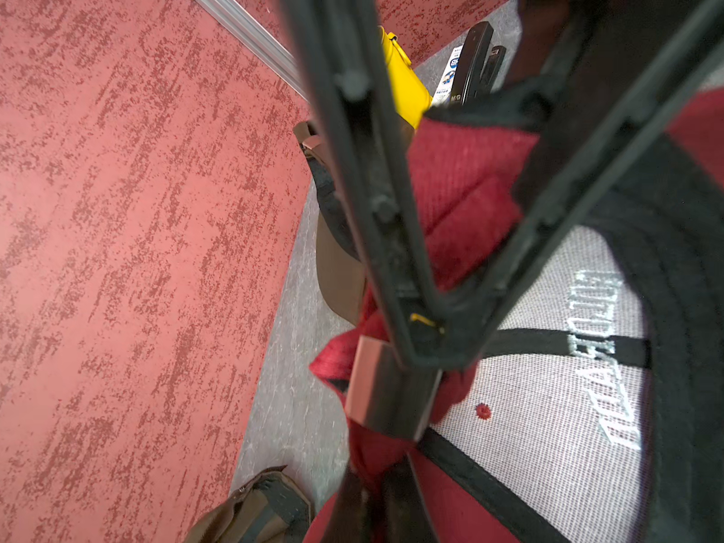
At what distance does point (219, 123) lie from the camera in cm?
52.9

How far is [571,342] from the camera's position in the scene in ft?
0.479

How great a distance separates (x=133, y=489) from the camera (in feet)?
1.347

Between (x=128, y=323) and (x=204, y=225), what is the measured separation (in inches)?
6.45

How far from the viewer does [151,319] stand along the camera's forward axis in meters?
0.438

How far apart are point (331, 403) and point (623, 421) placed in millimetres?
308

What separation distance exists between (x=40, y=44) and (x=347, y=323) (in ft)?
1.622

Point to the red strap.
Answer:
(329, 367)

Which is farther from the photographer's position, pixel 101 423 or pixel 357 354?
pixel 101 423

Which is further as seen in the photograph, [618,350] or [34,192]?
[34,192]

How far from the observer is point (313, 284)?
50.5cm

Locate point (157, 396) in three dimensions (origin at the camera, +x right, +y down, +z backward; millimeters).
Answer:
(-279, 160, -435)

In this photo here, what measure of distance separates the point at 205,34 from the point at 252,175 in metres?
0.229

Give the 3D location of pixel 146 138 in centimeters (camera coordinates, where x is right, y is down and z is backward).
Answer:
(-30.8, -18.0, -45.5)

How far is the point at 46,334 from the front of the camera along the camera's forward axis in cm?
36.9

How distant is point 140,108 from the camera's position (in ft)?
1.489

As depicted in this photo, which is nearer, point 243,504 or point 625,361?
point 625,361

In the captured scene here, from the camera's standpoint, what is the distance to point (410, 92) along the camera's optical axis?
39.5 centimetres
